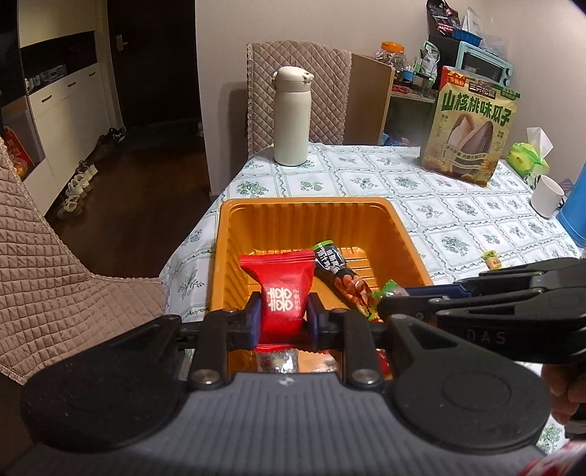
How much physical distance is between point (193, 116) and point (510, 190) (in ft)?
9.069

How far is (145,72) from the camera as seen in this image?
84.73 inches

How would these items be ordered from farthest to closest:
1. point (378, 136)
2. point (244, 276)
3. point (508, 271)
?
point (378, 136) > point (244, 276) > point (508, 271)

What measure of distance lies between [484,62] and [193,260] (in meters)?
1.515

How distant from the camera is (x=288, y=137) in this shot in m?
0.480

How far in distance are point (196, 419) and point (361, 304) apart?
260 millimetres

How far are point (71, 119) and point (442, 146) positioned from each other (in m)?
2.438

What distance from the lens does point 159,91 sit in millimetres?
2315

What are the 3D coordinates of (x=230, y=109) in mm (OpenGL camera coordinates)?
(-273, 602, -1236)

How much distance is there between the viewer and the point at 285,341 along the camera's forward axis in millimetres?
135

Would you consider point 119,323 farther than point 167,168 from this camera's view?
No

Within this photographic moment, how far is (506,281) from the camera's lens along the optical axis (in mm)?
135

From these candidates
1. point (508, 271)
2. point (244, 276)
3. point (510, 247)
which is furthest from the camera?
point (510, 247)

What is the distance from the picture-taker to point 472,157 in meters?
0.481

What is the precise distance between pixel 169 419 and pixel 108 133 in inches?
116.43

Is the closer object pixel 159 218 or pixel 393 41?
pixel 393 41

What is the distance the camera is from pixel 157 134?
238.1 centimetres

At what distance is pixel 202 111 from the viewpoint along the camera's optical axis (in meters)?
1.218

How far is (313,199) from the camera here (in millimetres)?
330

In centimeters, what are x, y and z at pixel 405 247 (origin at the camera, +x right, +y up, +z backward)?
(13.2, -1.8, -28.1)

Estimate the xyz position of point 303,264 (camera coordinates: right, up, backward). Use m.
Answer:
(0.010, -0.019, -0.161)

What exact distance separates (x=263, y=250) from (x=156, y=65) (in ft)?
9.026

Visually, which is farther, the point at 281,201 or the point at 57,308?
the point at 57,308
